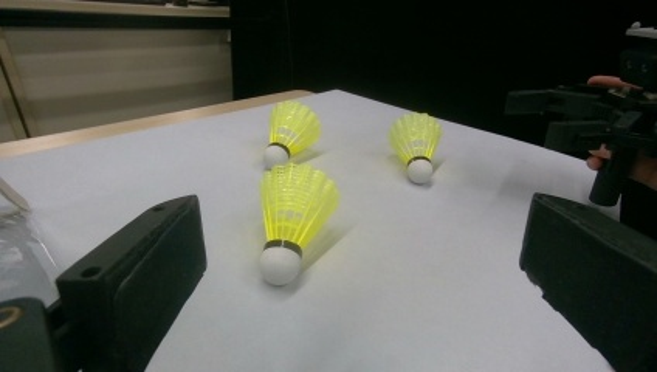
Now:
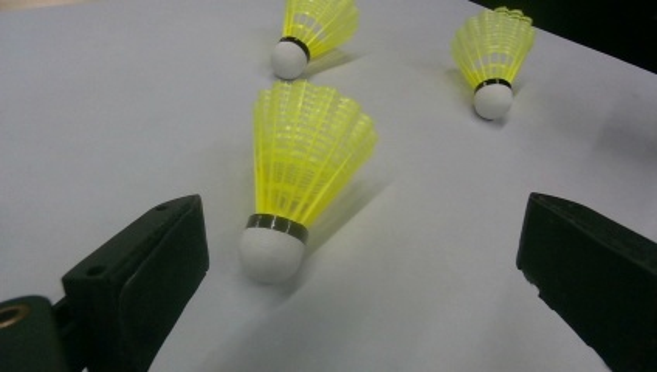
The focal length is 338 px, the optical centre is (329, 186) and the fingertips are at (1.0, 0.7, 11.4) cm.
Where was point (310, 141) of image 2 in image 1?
[298, 196]
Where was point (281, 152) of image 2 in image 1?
[281, 204]
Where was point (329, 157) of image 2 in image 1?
[310, 204]
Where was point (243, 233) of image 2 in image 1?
[262, 254]
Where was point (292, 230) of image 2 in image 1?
[292, 247]
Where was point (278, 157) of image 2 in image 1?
[280, 207]
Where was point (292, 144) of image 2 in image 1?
[287, 199]
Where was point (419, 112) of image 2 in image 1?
[370, 183]
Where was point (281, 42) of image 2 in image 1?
[269, 146]
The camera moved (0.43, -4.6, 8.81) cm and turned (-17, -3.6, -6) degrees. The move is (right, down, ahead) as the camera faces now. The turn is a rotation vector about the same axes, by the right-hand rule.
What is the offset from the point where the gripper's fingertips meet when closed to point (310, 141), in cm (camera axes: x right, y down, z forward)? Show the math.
Match in image 1: (298, 196)
Lens distortion: small
Without the rotation = (298, 196) rotated by (17, 3.6, 6) degrees = (323, 91)
Shift in y = 91 - 141 = -50 px
Pixels from centre = 91 - 186 = -95 px
Depth = (focal length * move down - pixels from centre * move ahead) / shift = (338 * (-4.6) - (-95) * 8.81) / (-50) = (-1554.8 - (-836.95)) / (-50) = -717.85 / (-50) = 14.4 cm
Right of the camera = (x - centre x) * depth / focal length = (310 - 329) * 14.4 / 338 = -0.8 cm
Down from the camera = (y - centre y) * depth / focal length = (141 - 186) * 14.4 / 338 = -1.9 cm
Offset = (right, down, depth) - fingertips = (-0.8, -1.9, 14.4) - (1.0, 0.7, 11.4) = (-1.8, -2.6, 3.0) cm
Between the fingers? no
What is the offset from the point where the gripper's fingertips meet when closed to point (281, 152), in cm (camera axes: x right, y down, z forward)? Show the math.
Match in image 1: (281, 204)
Lens distortion: small
Without the rotation = (281, 204) rotated by (17, 3.6, 6) degrees = (305, 98)
Shift in y = 98 - 152 = -54 px
Pixels from centre = 98 - 186 = -88 px
Depth = (focal length * move down - pixels from centre * move ahead) / shift = (338 * (-4.6) - (-88) * 8.81) / (-54) = (-1554.8 - (-775.28)) / (-54) = -779.52 / (-54) = 14.4 cm
Right of the camera = (x - centre x) * depth / focal length = (281 - 329) * 14.4 / 338 = -2.0 cm
Down from the camera = (y - centre y) * depth / focal length = (152 - 186) * 14.4 / 338 = -1.4 cm
Offset = (right, down, depth) - fingertips = (-2.0, -1.4, 14.4) - (1.0, 0.7, 11.4) = (-3.0, -2.1, 3.0) cm
Between the fingers? no
